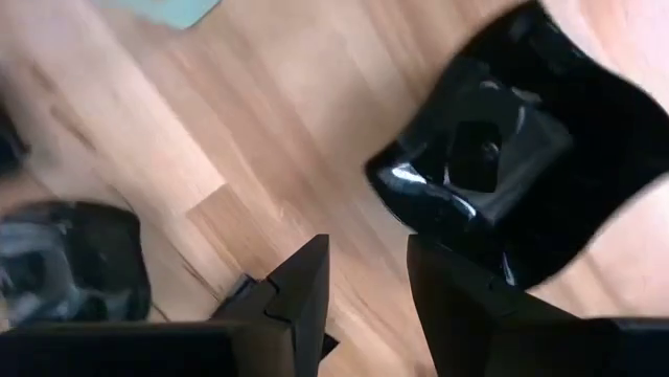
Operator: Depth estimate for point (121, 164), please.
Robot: 17.5 centimetres.
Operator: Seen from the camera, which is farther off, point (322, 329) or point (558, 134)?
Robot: I'd go with point (558, 134).
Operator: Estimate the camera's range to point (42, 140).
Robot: Its depth is about 17.6 centimetres.
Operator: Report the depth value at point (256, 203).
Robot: The camera is 17.2 centimetres from point (256, 203).
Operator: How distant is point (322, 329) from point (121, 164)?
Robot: Around 14.7 centimetres, point to point.
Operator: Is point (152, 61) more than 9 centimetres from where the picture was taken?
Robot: yes
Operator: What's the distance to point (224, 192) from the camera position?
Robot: Its depth is about 17.3 centimetres.
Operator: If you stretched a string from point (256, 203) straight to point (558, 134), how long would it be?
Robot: It's about 14.2 centimetres.
